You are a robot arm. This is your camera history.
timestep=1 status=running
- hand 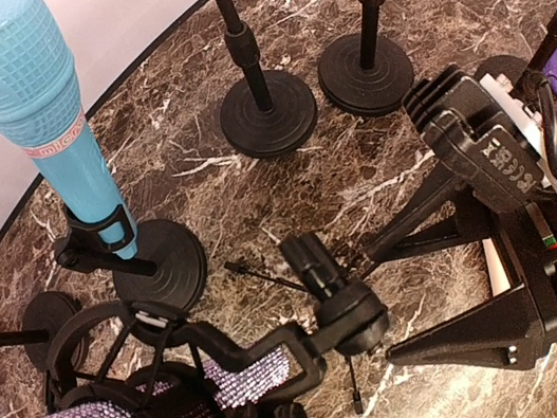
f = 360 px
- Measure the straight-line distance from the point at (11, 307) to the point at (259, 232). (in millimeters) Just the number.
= 375
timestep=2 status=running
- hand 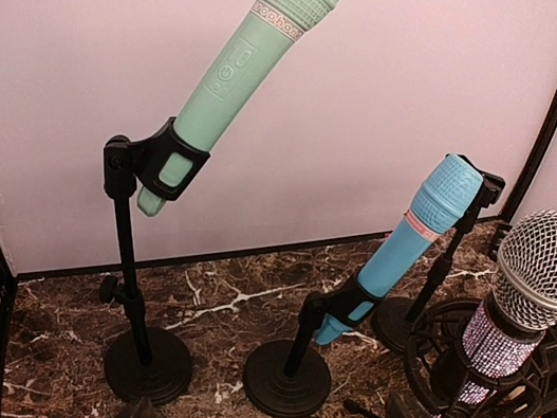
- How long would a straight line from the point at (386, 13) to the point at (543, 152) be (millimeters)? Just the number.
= 644
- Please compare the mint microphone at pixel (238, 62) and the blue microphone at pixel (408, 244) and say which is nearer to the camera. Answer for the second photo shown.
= mint microphone
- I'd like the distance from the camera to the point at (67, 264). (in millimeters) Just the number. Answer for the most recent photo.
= 526
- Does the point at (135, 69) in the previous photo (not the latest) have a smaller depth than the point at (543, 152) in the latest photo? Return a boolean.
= True
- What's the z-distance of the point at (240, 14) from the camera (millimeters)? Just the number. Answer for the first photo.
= 451
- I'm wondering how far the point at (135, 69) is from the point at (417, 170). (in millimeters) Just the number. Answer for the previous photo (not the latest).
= 390
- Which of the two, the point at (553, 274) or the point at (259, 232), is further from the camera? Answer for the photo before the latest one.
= point at (259, 232)
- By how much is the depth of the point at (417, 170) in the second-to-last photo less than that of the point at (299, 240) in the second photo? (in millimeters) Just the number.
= 312
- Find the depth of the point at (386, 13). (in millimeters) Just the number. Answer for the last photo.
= 468
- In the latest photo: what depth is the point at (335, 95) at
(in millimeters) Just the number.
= 526
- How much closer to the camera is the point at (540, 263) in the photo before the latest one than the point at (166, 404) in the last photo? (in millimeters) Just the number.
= 246
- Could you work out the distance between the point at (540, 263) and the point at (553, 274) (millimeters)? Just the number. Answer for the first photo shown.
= 9
